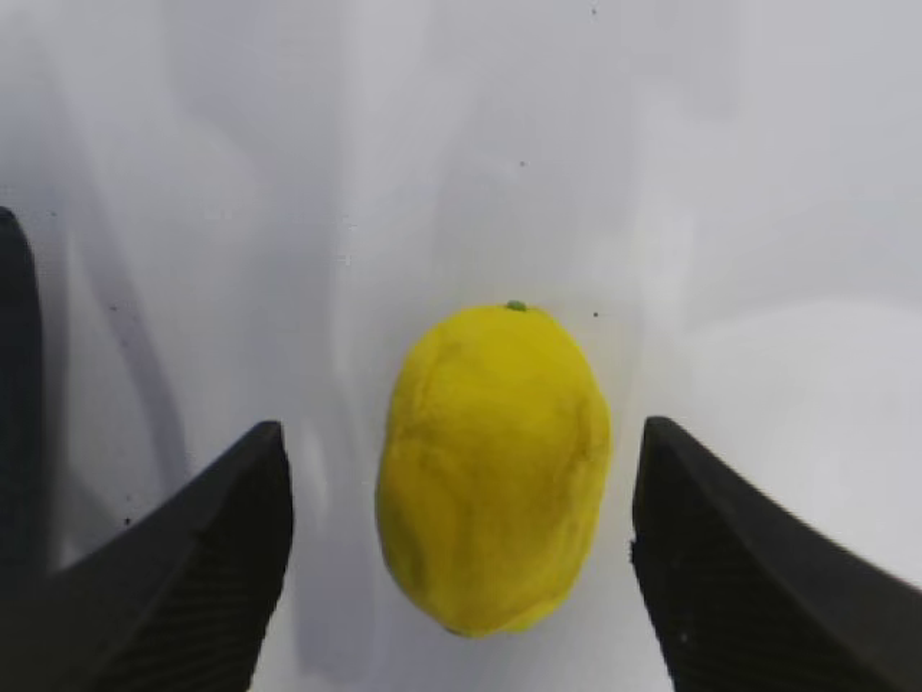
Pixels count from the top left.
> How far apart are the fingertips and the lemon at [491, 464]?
1.0 centimeters
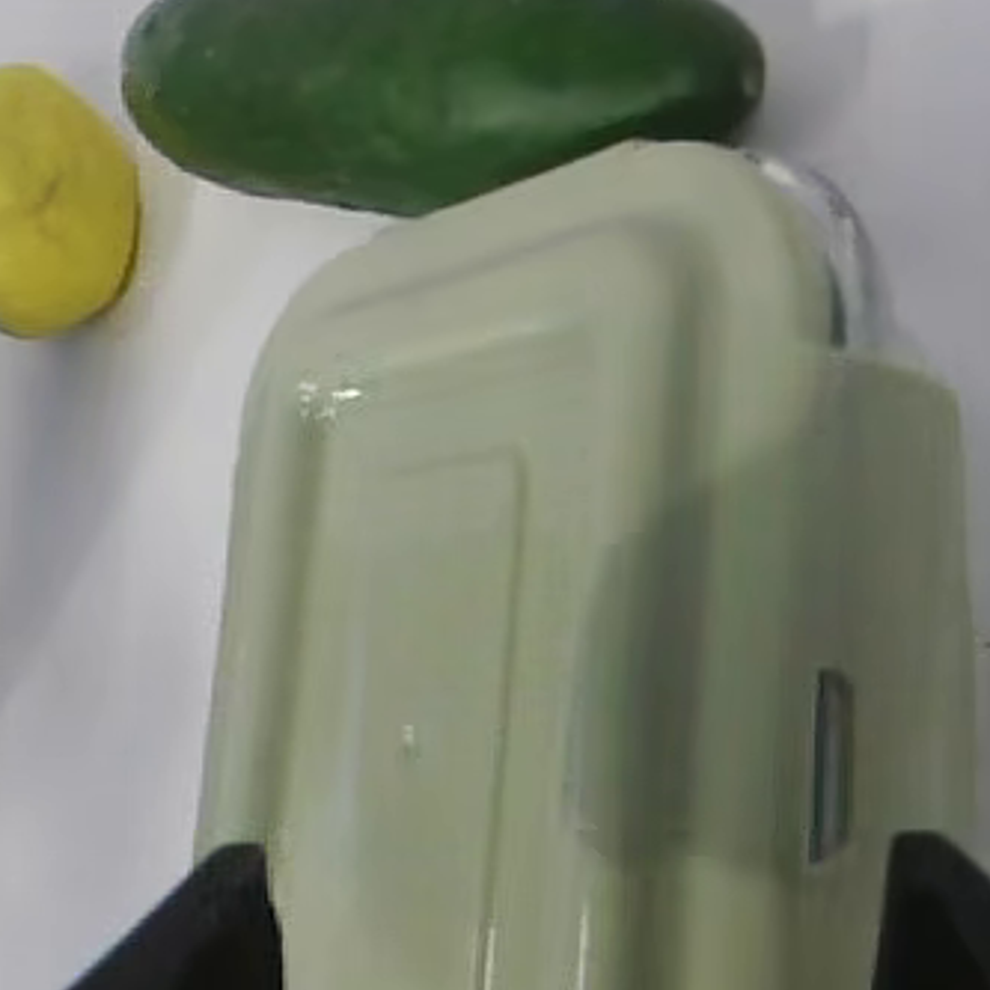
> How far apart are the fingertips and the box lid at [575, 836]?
2.9 centimeters
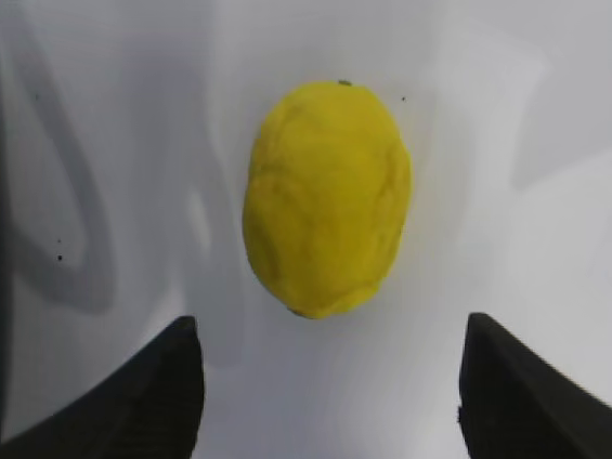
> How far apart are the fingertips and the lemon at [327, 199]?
4.1 centimeters
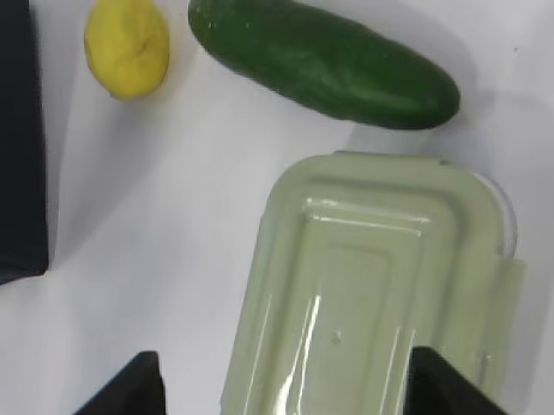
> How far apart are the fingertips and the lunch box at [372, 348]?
10.2 centimeters
